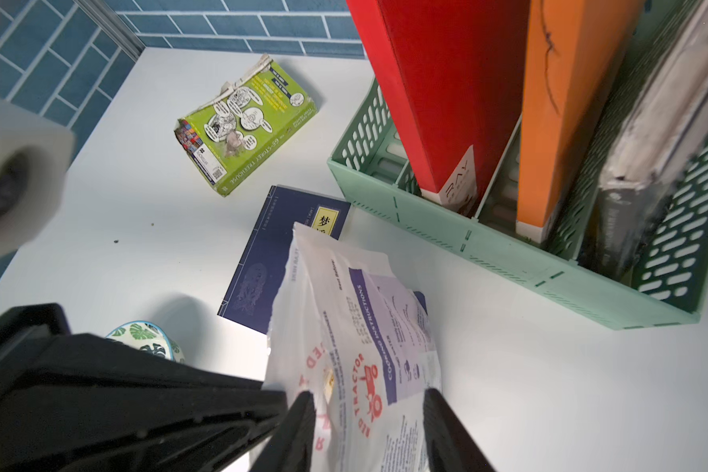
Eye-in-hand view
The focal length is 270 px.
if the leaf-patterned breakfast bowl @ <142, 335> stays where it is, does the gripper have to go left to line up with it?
Yep.
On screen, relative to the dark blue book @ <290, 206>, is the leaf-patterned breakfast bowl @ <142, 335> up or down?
down
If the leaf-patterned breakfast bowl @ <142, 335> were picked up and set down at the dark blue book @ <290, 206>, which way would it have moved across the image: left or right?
right
